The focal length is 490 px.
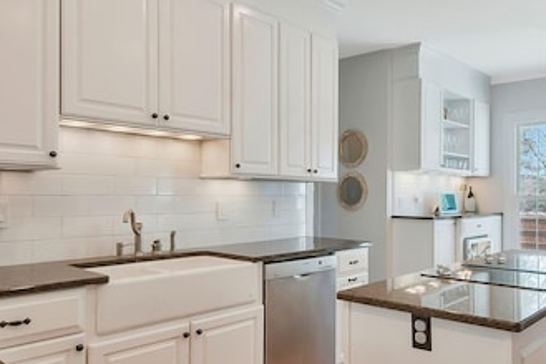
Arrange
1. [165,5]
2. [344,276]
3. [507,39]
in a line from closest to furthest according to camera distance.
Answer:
[165,5] → [344,276] → [507,39]

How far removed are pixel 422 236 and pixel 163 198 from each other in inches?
94.6

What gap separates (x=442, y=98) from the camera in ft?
15.8

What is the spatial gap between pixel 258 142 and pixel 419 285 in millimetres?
1585

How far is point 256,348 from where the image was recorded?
110 inches

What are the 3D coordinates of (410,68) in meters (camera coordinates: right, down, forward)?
(1.32, -1.07, 4.56)

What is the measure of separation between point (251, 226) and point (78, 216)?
3.75 feet

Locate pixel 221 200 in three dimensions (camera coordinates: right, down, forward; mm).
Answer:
(-319, 125, 3406)

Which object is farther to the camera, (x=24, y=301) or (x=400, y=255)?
(x=400, y=255)

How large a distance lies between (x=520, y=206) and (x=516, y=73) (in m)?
1.55

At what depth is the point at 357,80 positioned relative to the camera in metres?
5.03

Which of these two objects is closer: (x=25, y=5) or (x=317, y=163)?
(x=25, y=5)

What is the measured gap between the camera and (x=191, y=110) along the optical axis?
2865 millimetres

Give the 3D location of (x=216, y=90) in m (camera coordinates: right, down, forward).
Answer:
(-0.30, -0.52, 2.97)

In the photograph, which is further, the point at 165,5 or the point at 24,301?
the point at 165,5

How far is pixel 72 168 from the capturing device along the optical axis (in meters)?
2.81

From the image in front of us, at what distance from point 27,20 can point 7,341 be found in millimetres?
1319

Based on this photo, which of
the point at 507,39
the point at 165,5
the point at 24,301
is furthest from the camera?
the point at 507,39

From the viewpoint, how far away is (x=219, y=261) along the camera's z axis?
3.01m

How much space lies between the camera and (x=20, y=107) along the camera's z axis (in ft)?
7.65

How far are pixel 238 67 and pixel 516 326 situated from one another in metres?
2.25

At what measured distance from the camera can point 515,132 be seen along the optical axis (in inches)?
216

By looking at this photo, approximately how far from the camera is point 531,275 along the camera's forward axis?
6.57ft
